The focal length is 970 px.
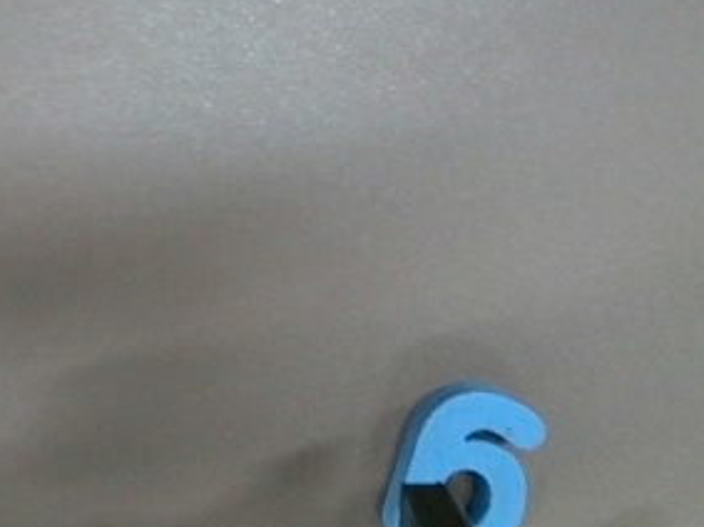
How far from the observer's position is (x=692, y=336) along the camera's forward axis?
0.681ft

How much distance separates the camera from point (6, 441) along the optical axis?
0.599 feet

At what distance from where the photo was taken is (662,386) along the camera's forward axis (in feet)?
0.682

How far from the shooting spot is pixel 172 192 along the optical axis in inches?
7.19

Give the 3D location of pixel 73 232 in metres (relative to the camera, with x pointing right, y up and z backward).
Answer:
(-0.053, 0.006, -0.180)

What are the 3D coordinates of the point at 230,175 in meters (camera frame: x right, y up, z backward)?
(-0.024, 0.017, -0.184)

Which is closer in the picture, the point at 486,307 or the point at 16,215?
the point at 16,215

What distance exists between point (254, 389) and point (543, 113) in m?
0.078

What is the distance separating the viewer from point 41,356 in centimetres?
18.2

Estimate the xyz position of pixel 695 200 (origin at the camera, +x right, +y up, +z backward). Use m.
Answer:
(0.067, 0.013, -0.204)

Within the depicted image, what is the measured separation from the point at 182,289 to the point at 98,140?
0.033m

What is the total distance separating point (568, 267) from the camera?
0.201m

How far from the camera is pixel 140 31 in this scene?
177 mm

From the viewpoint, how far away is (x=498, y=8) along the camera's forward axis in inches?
7.48

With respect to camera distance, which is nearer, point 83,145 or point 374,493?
point 83,145

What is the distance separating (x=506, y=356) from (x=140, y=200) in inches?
3.08

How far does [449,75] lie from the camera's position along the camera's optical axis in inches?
7.50

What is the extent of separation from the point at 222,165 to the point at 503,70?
0.190 ft

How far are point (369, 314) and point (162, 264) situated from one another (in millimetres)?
41

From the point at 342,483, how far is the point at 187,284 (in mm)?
50
